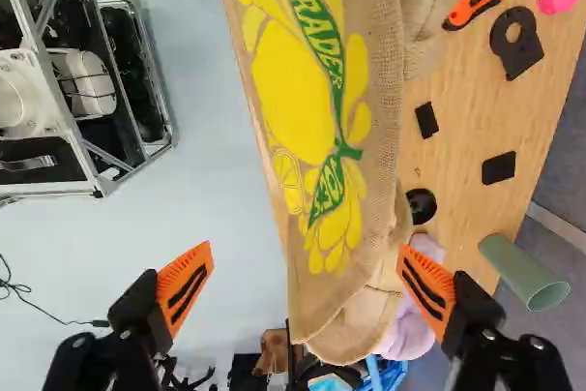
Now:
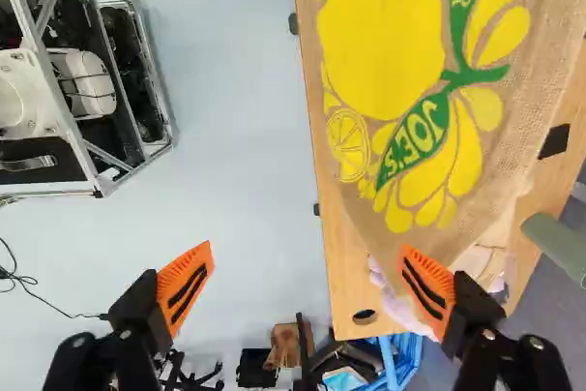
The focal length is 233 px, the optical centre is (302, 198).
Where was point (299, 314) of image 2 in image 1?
[287, 320]
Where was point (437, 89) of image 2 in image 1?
[334, 151]
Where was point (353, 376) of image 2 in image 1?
[338, 383]
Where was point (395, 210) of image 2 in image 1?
[316, 251]
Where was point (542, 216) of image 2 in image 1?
[496, 236]
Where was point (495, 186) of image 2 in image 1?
[367, 248]
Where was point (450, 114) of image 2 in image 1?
[343, 175]
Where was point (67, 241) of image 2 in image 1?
[58, 251]
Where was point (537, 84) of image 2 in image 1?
[379, 172]
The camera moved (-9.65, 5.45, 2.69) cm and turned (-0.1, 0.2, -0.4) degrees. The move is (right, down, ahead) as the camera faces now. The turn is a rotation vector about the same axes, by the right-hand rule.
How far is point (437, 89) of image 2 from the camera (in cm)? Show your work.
In image 1: (334, 151)
Lens distortion: small
With the camera's turn undone = (334, 151) rotated by (0.1, -0.2, 0.4) degrees = (334, 151)
Disparity in x = 334 - 437 = -103 px
Pixels from centre = 334 - 302 = 32 px
Depth = (focal length * move right - pixels from centre * move ahead) / disparity = (233 * (-9.65) - 32 * 2.69) / (-103) = (-2248.45 - 86.08) / (-103) = -2334.53 / (-103) = 22.7 cm
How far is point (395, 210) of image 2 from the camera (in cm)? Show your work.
In image 1: (316, 251)
Lens distortion: small
With the camera's turn undone = (316, 251) rotated by (0.1, -0.2, 0.4) degrees = (315, 251)
Disparity in x = 315 - 395 = -80 px
Pixels from centre = 315 - 302 = 13 px
Depth = (focal length * move right - pixels from centre * move ahead) / disparity = (233 * (-9.65) - 13 * 2.69) / (-80) = (-2248.45 - 34.97) / (-80) = -2283.42 / (-80) = 28.5 cm
